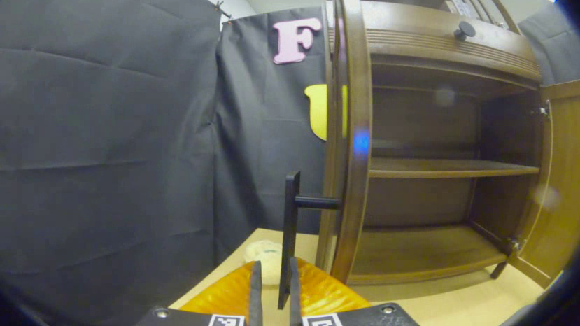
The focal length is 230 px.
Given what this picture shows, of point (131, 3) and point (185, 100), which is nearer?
point (131, 3)

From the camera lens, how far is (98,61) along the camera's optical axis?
54.3cm

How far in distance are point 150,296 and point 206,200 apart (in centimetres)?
73.0

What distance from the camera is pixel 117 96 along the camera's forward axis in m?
0.68

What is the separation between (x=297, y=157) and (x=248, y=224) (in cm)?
50.8

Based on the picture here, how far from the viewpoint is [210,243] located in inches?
47.82

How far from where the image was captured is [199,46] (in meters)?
1.14

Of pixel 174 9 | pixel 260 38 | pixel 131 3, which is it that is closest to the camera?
pixel 131 3

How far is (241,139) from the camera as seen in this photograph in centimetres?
118.1

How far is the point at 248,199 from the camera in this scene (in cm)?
119.9

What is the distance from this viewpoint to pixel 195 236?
1127 millimetres

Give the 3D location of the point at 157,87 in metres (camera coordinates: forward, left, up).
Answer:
(0.903, 0.651, 0.415)

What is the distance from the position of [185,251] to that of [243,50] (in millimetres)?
1397

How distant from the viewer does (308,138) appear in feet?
3.73

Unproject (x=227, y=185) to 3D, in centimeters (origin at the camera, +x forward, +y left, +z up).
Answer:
(121.6, 34.7, -14.4)

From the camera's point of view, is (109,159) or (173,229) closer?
(109,159)

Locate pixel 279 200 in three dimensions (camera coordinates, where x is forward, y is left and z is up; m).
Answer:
(1.168, 0.053, -0.226)

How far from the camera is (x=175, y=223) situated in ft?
3.38

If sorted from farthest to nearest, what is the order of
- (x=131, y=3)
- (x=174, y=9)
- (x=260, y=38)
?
1. (x=260, y=38)
2. (x=174, y=9)
3. (x=131, y=3)

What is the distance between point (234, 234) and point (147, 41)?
1288 mm

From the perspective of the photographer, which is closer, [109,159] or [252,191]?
[109,159]

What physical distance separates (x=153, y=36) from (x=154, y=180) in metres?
0.84

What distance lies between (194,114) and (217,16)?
0.93 metres
